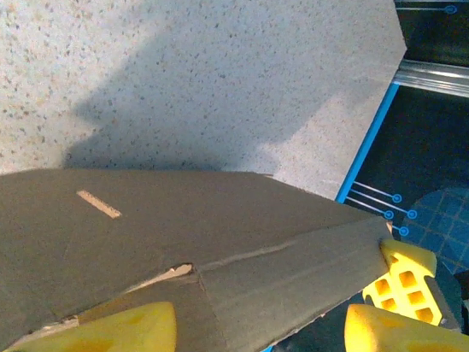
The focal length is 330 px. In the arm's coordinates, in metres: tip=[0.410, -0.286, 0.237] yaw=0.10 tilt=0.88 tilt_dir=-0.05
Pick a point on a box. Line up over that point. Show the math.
Box: pixel (153, 250)
Spot straight below the gripper: (171, 256)
Gap right in the picture ~ 0.001 m
Gap up in the picture ~ -0.007 m
Picture right, in the arm's axes = (cos(yaw), sin(yaw)) = (cos(0.10), sin(0.10)) = (0.995, 0.100)
Picture up, in the arm's axes = (-sin(yaw), cos(yaw)) = (-0.100, 0.995)
Move = gap right * picture right + gap up * picture up = 0.001 * (0.995, 0.100) + (-0.007) * (-0.100, 0.995) = (0.002, -0.007) m
Target = tip + move = (0.410, -0.286) + (0.002, -0.007) = (0.412, -0.293) m
Distance to move = sqrt(0.002**2 + (-0.007)**2) = 0.007 m
Already lined up (within 0.02 m)? 0.007 < 0.02, so yes
